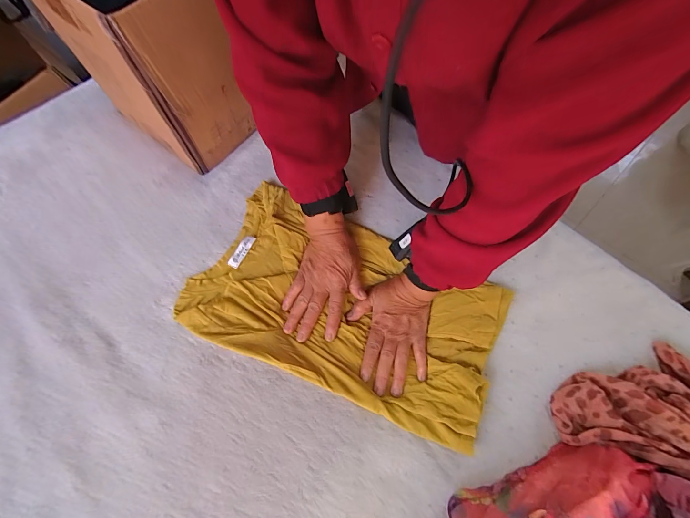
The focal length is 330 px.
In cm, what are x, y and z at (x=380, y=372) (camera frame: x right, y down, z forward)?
(4.9, 15.6, 44.7)

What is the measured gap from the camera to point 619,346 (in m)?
0.435

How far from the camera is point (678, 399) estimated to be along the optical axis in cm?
37.5

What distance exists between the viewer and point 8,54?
97.8cm

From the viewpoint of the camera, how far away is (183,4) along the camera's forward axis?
372 millimetres

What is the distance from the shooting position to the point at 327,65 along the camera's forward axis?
1.179 feet

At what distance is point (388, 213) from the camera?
527 millimetres

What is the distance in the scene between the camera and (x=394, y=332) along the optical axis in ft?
1.525

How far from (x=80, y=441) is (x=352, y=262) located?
41.1 cm

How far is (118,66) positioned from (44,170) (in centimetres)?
29.2

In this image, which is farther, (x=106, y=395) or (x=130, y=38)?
(x=106, y=395)

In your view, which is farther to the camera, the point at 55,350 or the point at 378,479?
the point at 55,350

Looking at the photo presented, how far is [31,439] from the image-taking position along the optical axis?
403 mm

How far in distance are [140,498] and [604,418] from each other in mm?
545

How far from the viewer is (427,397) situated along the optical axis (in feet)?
1.403

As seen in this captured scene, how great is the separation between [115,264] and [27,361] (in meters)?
0.164

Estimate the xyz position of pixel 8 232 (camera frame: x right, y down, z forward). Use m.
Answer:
(-0.546, -0.043, 0.528)

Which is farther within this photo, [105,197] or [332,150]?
[105,197]

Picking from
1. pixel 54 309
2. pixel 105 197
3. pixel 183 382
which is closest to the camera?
pixel 183 382

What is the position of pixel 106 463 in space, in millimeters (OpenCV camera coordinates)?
(-289, 248, 395)

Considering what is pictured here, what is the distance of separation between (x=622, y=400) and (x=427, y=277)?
272 mm

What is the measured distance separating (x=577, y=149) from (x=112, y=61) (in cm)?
52.1

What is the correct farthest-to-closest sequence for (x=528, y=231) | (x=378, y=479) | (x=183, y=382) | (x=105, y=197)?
(x=105, y=197), (x=183, y=382), (x=378, y=479), (x=528, y=231)
